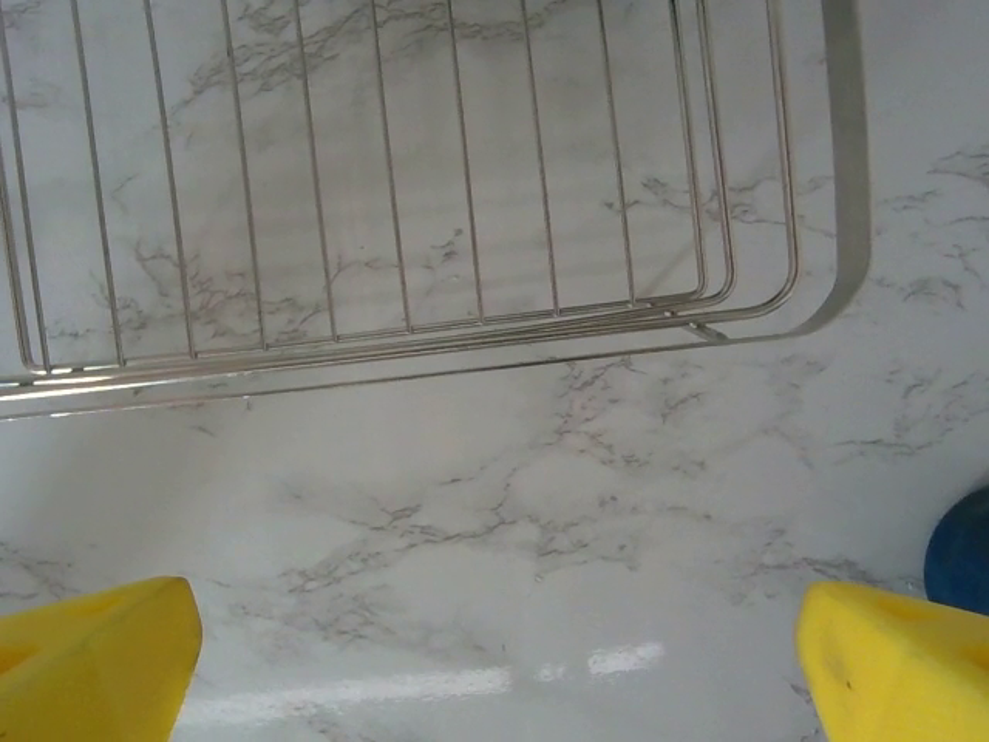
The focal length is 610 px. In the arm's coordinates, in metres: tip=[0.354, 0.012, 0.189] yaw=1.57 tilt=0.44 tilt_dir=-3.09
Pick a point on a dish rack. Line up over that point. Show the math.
Dish rack: pixel (458, 336)
Where the gripper would land: (510, 462)
Error right in the image ~ -0.023 m
Error up in the image ~ 0.055 m
Image right, in the arm's axes = (cos(yaw), sin(yaw)) = (cos(1.57), sin(1.57)) = (0.001, 1.000)
Image up, in the arm's axes = (-sin(yaw), cos(yaw)) = (-1.000, 0.001)
Move = error right * image right + error up * image up = -0.023 * (0.001, 1.000) + 0.055 * (-1.000, 0.001) = (-0.055, -0.023) m
Target = tip + move = (0.354, 0.012) + (-0.055, -0.023) = (0.299, -0.011) m
Distance to move = sqrt((-0.055)**2 + (-0.023)**2) = 0.060 m
Lined up to begin with (within 0.02 m)? 0.060 >= 0.02, so no
